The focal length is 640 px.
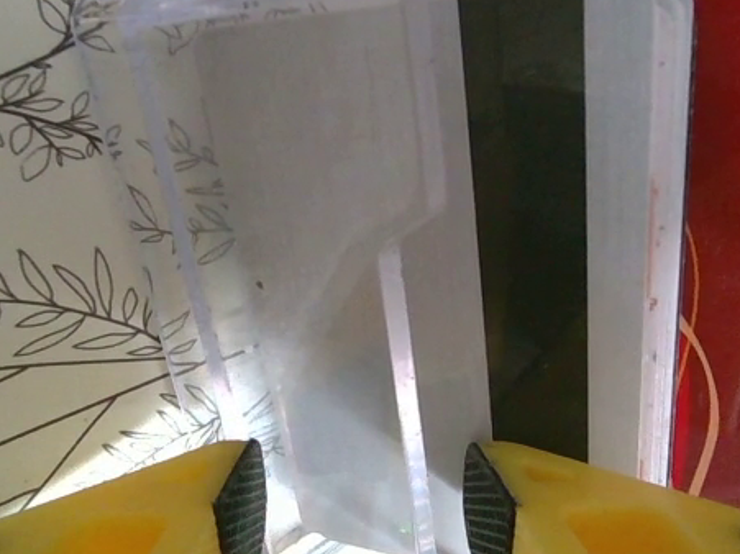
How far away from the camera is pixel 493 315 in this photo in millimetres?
81

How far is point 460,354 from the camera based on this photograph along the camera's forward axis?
0.085 metres

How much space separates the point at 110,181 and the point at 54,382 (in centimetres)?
3.0

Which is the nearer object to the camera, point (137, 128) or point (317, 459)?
point (137, 128)

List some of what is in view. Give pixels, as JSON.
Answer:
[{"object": "clear rack", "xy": [287, 169]}]

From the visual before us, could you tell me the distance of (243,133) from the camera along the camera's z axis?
90 mm

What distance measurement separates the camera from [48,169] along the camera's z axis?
0.082 metres

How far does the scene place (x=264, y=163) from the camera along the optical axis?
0.091 meters

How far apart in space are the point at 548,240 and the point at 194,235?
0.052 meters

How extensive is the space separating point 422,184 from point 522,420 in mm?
35

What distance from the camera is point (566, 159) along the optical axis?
0.069 meters

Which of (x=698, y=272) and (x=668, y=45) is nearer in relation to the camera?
(x=668, y=45)

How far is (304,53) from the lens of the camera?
0.271 ft

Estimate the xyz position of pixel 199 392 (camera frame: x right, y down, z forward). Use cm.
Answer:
(-2.8, 1.9, 10.5)

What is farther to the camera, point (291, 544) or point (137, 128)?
point (291, 544)

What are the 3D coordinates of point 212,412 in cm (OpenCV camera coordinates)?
(-2.6, 2.2, 10.8)

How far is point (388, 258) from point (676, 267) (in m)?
0.034

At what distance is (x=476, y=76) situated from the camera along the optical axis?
72 millimetres
